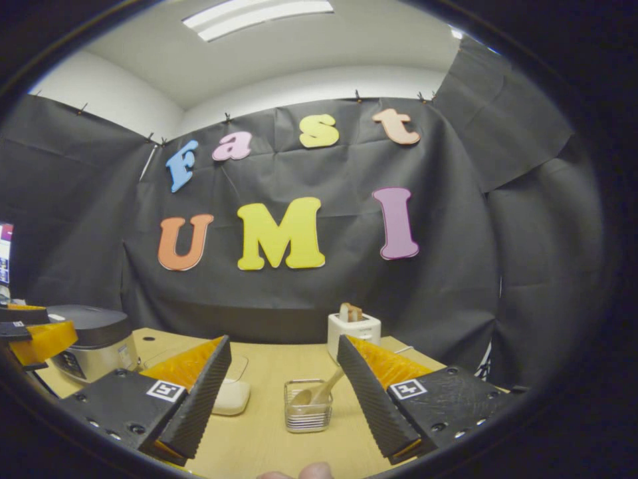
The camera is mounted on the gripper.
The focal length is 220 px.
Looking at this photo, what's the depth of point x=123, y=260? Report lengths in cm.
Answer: 89.6 centimeters
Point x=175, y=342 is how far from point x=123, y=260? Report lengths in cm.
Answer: 71.7 centimeters
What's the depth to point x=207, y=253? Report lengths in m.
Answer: 0.874 meters
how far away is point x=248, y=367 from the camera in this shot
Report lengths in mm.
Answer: 520 millimeters
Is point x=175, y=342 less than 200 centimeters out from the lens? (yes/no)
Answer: Yes
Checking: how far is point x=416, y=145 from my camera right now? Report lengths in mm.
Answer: 895 millimeters
